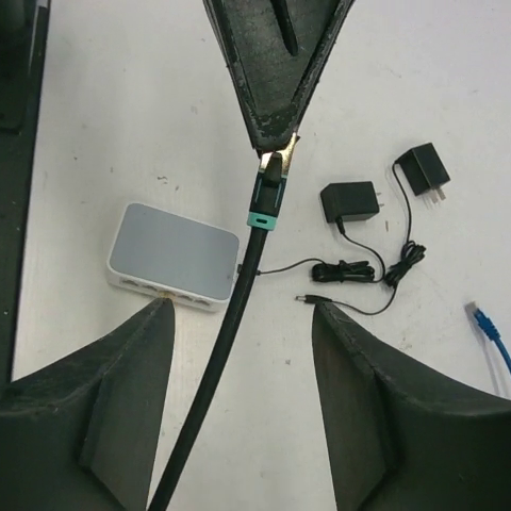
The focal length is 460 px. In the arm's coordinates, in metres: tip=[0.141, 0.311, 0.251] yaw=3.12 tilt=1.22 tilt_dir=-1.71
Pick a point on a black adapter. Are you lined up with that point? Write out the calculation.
Black adapter: pixel (346, 197)
Spot straight below the gripper: (149, 372)
Gap right in the picture ≈ 0.175 m
Gap up in the picture ≈ 0.170 m
Picture right, in the arm's axes = (cos(yaw), sin(yaw)) = (cos(3.12), sin(3.12)) = (-1.000, 0.022)
Picture up, in the arm's axes = (-sin(yaw), cos(yaw)) = (-0.022, -1.000)
Move = gap right × picture right + gap up × picture up = 0.175 × (-1.000, 0.022) + 0.170 × (-0.022, -1.000) = (-0.179, -0.166) m
New position = tip + move = (0.141, 0.311) + (-0.179, -0.166) = (-0.038, 0.145) m
Distance to move = √((-0.179)² + (-0.166)²) = 0.244 m
Lined up (within 0.02 m)? 0.244 ≥ 0.02, so no
